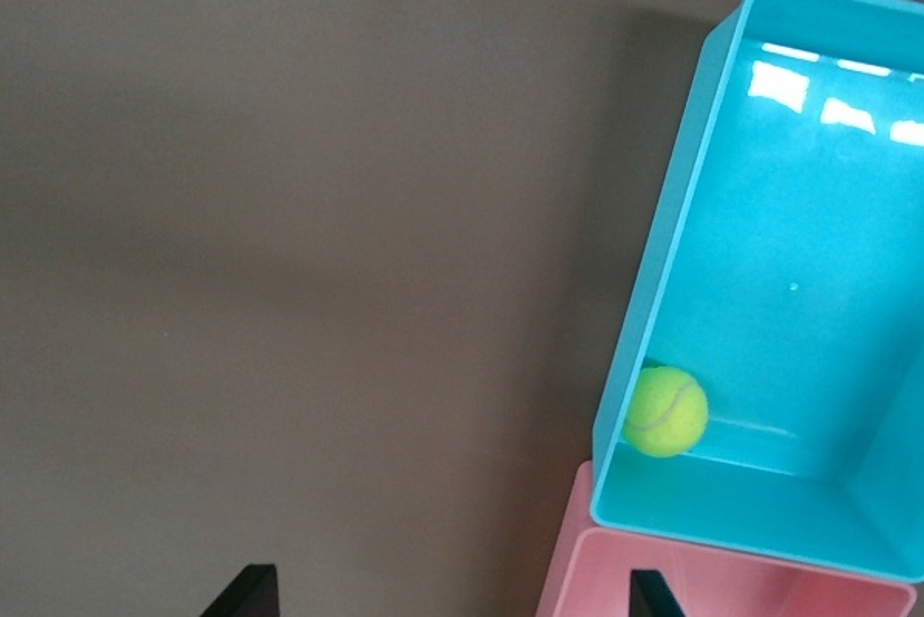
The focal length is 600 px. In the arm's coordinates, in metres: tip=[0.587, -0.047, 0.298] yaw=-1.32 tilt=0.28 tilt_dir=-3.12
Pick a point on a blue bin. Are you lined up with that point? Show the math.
Blue bin: at (804, 194)
Spot straight below the gripper: (504, 292)
Offset right in the picture: about 0.206 m
Offset up in the picture: about 0.071 m
Picture right, in the arm's axes = (cos(yaw), sin(yaw)) = (cos(-1.32), sin(-1.32)) = (0.248, -0.969)
Picture up, in the arm's axes = (-sin(yaw), cos(yaw)) = (0.969, 0.248)
Move = offset right * picture right + offset up * picture up = 0.206 * (0.248, -0.969) + 0.071 * (0.969, 0.248) = (0.120, -0.182) m
Goal = tip + move = (0.587, -0.047) + (0.120, -0.182) = (0.707, -0.229) m
Length of the move = sqrt(0.120^2 + (-0.182)^2) = 0.218 m
Lined up (within 0.02 m)? 0.218 >= 0.02, so no
